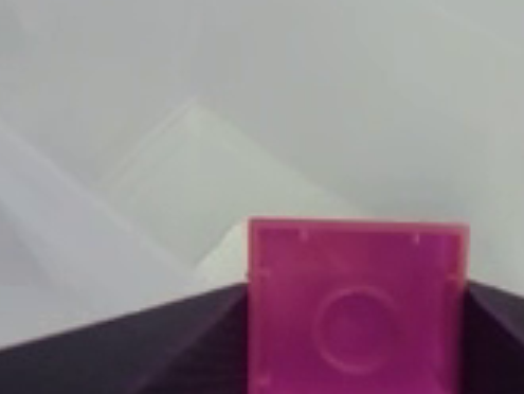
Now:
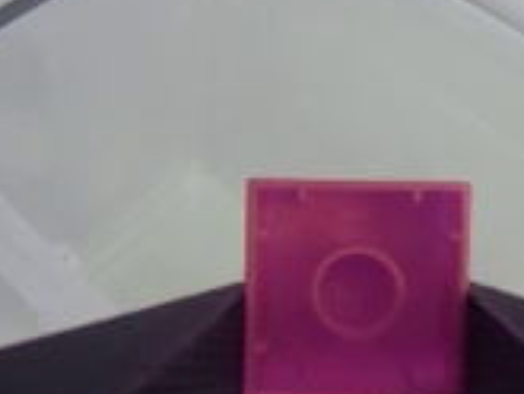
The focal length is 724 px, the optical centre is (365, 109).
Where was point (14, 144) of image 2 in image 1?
[10, 85]
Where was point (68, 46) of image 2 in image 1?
out of view
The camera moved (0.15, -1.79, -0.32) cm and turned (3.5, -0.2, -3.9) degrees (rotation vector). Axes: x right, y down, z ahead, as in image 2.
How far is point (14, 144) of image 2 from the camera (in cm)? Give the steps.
Match in image 1: (10, 85)
Lens distortion: too large to triangulate
Depth ≈ 28.2 cm
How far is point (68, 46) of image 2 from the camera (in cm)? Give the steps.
Match in image 1: out of view, so can't triangulate
Depth ≈ 28.5 cm
